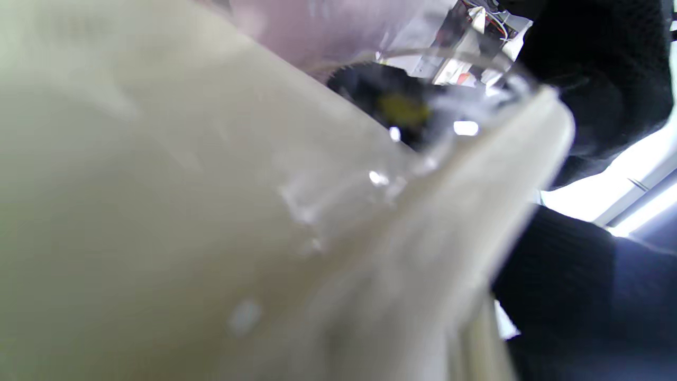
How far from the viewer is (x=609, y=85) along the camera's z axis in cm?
9.5

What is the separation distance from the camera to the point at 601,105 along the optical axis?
97 mm
